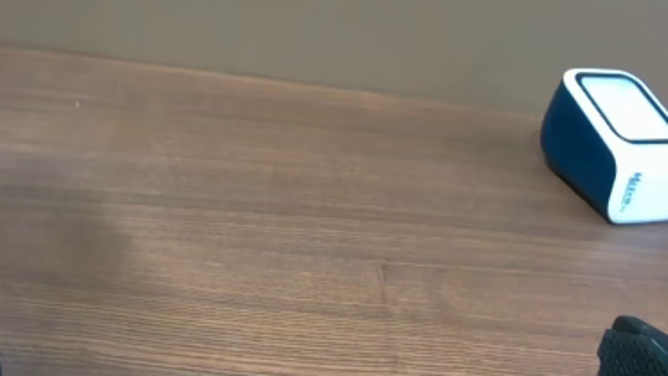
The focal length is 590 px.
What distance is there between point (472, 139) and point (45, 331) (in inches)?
16.19

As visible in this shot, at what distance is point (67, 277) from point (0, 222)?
70 millimetres

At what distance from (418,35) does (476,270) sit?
292mm

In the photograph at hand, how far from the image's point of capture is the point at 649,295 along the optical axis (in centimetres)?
41.6

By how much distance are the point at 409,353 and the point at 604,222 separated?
243 millimetres

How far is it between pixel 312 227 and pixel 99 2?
34.6 cm

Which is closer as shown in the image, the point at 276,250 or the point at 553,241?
the point at 276,250

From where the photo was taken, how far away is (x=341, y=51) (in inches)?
23.94

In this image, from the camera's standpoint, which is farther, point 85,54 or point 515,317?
point 85,54

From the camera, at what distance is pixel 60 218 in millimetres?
369

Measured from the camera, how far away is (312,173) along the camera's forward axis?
1.545ft

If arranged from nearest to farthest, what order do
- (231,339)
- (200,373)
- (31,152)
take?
(200,373)
(231,339)
(31,152)

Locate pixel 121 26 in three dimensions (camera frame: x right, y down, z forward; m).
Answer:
(-0.220, -0.167, 0.582)

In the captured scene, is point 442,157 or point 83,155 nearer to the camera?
point 83,155

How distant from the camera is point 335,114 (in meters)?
0.57

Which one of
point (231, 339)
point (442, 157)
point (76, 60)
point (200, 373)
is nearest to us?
point (200, 373)

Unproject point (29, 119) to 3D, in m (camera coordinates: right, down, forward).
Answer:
(-0.250, -0.056, 0.463)

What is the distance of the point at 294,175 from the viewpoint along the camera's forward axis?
1.522ft

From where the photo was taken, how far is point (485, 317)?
0.37 m

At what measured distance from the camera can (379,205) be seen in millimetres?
451

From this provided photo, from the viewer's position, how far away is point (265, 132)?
1.691ft

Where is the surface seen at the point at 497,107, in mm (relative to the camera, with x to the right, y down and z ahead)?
(180, -90, 650)

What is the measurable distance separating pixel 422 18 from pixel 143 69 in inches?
11.41
